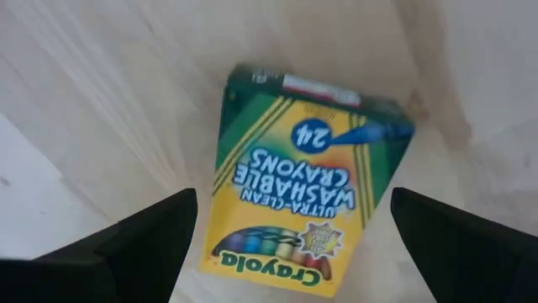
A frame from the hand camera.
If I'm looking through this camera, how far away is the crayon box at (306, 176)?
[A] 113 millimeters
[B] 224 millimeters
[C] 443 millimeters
A
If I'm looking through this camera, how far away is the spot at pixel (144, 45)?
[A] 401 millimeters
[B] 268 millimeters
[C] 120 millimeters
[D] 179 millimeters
C
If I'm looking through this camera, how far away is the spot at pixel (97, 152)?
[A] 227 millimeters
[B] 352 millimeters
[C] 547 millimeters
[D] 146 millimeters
D
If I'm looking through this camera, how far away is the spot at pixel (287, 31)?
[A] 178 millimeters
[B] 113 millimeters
B
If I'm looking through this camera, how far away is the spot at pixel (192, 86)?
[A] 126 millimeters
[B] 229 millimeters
A
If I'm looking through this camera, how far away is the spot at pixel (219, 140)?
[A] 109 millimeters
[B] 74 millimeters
A
